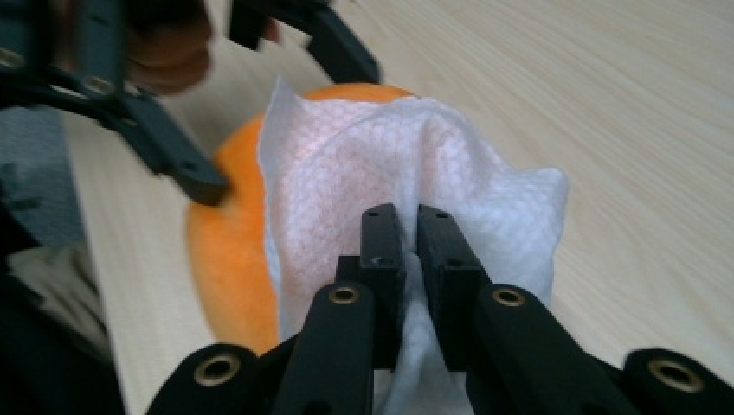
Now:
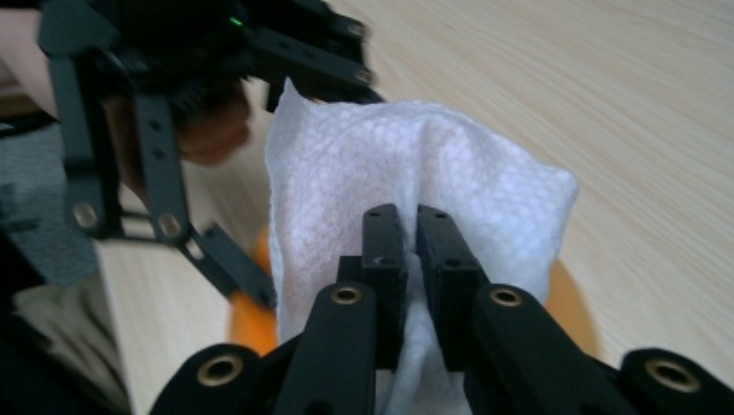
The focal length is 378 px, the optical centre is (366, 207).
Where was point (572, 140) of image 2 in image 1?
[559, 94]
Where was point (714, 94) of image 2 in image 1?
[708, 47]
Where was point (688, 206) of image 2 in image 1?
[673, 157]
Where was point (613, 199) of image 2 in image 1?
[598, 151]
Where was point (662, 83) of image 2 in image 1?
[655, 38]
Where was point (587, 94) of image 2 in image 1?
[578, 49]
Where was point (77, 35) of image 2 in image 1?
out of view
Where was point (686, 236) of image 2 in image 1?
[669, 185]
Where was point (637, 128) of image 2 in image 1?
[627, 82]
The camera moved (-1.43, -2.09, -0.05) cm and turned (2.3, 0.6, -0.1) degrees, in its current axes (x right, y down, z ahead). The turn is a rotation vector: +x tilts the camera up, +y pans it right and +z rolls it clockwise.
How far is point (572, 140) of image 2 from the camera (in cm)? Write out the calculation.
Same point in image 1: (559, 94)
Lens distortion: small
Corrected for the turn = (559, 94) rotated by (-2.3, -0.6, 0.1) degrees = (552, 111)
Shift in y = 111 − 140 = -29 px
Pixels from centre = 111 − 207 = -96 px
Depth = (focal length × move down − pixels from centre × move ahead) / shift = (378 × (-2.09) − (-96) × (-0.05)) / (-29) = (-790.02 − 4.8) / (-29) = -794.82 / (-29) = 27.4 cm
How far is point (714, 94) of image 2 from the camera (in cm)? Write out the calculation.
Same point in image 1: (708, 47)
Lens distortion: small
Corrected for the turn = (708, 47) rotated by (-2.3, -0.6, 0.1) degrees = (696, 67)
Shift in y = 67 − 94 = -27 px
Pixels from centre = 67 − 207 = -140 px
Depth = (focal length × move down − pixels from centre × move ahead) / shift = (378 × (-2.09) − (-140) × (-0.05)) / (-27) = (-790.02 − 7) / (-27) = -797.02 / (-27) = 29.5 cm
